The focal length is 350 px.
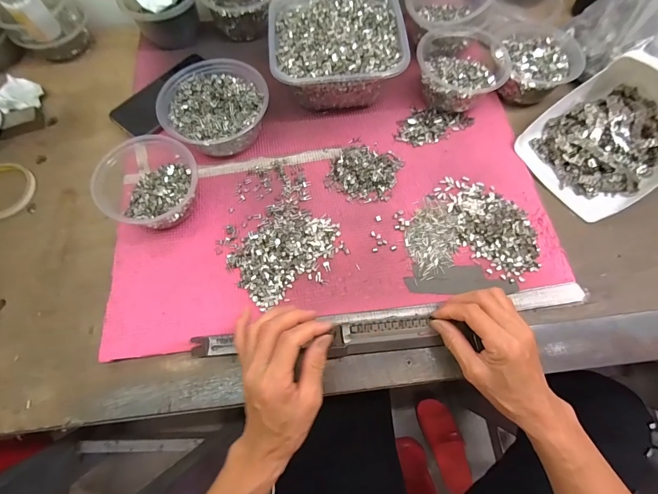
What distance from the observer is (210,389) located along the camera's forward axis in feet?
1.198

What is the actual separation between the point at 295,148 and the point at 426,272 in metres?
0.238

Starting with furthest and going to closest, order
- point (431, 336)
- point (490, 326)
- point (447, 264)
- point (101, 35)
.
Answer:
point (101, 35) → point (447, 264) → point (431, 336) → point (490, 326)

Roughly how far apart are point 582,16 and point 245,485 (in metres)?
0.728

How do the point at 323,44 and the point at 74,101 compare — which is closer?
the point at 323,44

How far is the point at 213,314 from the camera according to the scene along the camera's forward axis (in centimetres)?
38.6

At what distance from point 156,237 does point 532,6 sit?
2.175 ft

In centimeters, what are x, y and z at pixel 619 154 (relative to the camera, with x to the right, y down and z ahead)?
(35.2, -11.1, 42.0)

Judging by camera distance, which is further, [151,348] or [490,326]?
[151,348]

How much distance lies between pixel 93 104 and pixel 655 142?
0.782m

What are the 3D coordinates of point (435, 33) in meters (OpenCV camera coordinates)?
(0.144, -0.289, 0.470)

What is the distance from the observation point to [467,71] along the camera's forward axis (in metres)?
0.450

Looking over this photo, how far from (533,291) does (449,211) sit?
12.8cm

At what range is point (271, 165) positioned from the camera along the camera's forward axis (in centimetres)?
45.7

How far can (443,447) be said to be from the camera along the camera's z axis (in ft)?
2.995

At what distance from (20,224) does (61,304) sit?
138 millimetres

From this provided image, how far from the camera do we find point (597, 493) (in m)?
0.286

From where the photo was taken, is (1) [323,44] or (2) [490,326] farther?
(1) [323,44]

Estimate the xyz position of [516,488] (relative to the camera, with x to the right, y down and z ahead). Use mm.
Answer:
(263, 337, 485)

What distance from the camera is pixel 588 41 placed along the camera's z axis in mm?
479

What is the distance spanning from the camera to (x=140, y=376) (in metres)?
0.373

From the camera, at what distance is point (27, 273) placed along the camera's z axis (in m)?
0.413

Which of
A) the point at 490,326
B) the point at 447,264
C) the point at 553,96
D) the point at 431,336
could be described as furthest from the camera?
the point at 553,96
